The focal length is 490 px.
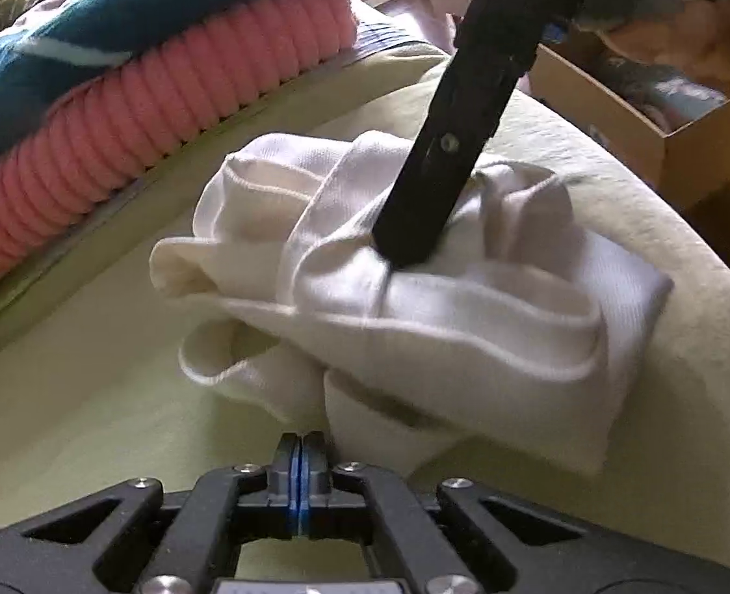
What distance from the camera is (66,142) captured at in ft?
1.012

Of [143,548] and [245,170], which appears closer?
[143,548]

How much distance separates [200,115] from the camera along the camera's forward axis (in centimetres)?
33.1

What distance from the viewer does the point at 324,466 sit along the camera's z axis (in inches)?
4.50

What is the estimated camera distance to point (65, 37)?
273 millimetres

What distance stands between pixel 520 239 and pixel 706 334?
7.8 cm

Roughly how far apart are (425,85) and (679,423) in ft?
0.825

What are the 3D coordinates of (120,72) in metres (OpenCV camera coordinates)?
(-0.174, -0.171, 0.305)

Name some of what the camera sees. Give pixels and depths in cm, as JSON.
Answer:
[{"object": "cardboard box", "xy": [701, 124], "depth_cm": 34.2}, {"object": "shopping bag", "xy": [441, 300], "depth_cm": 13.1}, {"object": "pale green cushion", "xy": [51, 417], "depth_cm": 24.9}]

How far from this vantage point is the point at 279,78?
0.337m

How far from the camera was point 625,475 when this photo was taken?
12.6 cm

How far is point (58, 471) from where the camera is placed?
218 mm

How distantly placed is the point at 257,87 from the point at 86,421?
0.841 feet

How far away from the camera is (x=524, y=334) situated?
0.123 metres

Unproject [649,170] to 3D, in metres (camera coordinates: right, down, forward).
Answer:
(0.263, -0.120, 0.388)

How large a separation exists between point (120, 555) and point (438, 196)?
11.6 cm

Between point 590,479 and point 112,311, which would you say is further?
point 112,311

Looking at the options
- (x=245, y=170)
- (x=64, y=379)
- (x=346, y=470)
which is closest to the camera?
(x=346, y=470)
